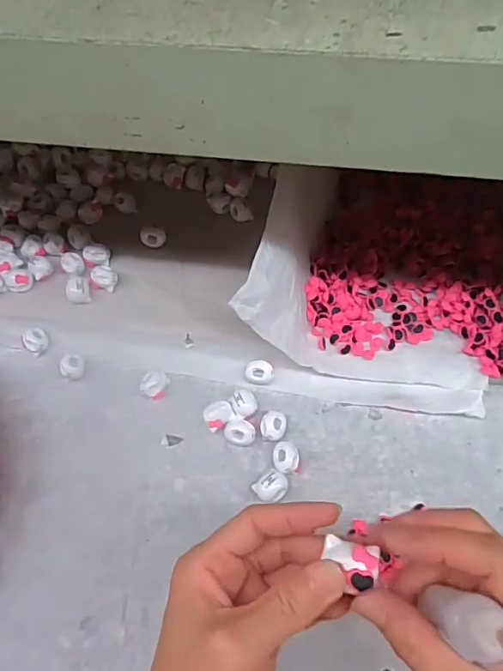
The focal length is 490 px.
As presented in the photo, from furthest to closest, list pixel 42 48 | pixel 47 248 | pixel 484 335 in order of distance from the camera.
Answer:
pixel 47 248 → pixel 484 335 → pixel 42 48

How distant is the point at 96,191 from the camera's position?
53.7 centimetres

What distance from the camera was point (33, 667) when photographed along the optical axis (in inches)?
13.63

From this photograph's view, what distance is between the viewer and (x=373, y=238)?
491 millimetres

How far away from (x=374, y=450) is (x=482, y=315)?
6.11 inches

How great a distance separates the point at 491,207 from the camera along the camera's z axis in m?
0.479

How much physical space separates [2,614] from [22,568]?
0.032 m

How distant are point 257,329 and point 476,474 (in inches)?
8.34

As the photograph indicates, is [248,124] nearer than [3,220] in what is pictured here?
Yes

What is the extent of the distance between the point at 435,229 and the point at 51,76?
37.8 centimetres

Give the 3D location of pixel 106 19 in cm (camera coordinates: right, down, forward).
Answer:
(-6.7, -14.6, 22.8)

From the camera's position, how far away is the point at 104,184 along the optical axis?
0.538 meters

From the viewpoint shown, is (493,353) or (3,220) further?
(3,220)

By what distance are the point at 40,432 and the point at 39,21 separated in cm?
31.7

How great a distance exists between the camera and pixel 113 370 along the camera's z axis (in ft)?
1.487

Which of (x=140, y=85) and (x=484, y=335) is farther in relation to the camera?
(x=484, y=335)

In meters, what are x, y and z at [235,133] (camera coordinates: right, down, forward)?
(-0.008, -0.103, 0.253)

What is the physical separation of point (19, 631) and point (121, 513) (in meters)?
0.103

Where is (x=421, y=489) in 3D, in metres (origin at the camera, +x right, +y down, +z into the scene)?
(0.137, 0.124, 0.396)

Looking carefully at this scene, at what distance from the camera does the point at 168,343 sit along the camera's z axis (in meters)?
0.460

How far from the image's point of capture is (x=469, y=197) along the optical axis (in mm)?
493

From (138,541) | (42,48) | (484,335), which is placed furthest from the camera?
(484,335)

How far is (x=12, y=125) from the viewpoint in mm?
271
